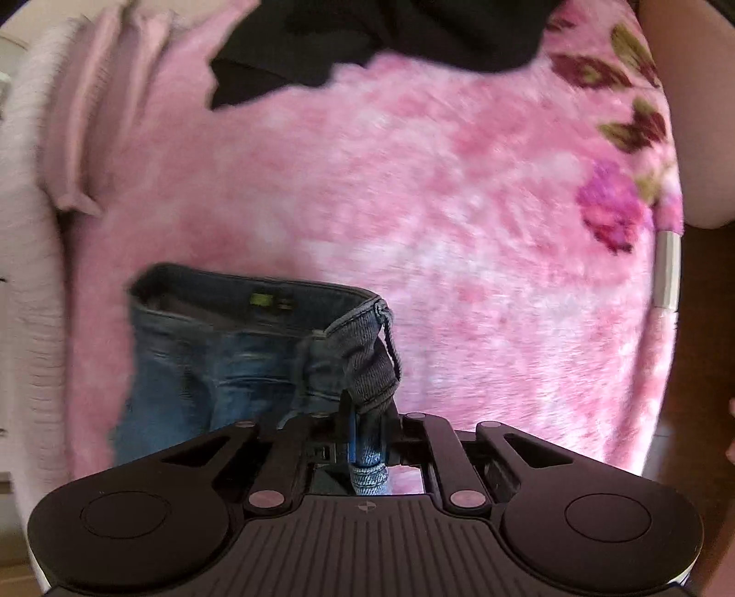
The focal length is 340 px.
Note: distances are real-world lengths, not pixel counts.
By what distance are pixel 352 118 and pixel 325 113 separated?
0.113ft

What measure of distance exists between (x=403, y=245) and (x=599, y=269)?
13.3 cm

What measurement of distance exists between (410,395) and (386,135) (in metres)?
0.198

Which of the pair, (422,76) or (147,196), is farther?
(147,196)

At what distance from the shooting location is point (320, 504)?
0.185 ft

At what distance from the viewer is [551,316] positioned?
0.187 meters

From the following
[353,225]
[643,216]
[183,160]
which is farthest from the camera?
[183,160]

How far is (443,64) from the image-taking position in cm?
21.6

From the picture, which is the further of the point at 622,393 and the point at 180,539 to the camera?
the point at 622,393

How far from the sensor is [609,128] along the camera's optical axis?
0.164 meters

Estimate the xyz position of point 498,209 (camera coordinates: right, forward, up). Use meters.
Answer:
(0.081, 0.203, 0.071)

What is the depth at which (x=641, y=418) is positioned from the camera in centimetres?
15.5

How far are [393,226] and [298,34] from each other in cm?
23.0

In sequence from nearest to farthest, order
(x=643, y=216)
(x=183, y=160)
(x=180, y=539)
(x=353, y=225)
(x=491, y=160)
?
(x=180, y=539)
(x=643, y=216)
(x=491, y=160)
(x=353, y=225)
(x=183, y=160)

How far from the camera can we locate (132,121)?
1.470 feet

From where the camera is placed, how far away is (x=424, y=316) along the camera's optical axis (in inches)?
8.92

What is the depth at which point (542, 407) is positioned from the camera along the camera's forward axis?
185 millimetres

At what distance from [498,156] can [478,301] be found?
10.0 centimetres

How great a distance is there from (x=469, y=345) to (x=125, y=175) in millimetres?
624

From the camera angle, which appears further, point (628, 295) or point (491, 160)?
point (491, 160)

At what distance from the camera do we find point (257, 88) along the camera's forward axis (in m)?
0.308

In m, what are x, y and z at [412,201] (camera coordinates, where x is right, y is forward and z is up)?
(0.029, 0.233, 0.083)

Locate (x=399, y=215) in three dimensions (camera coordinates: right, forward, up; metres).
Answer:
(0.020, 0.238, 0.075)
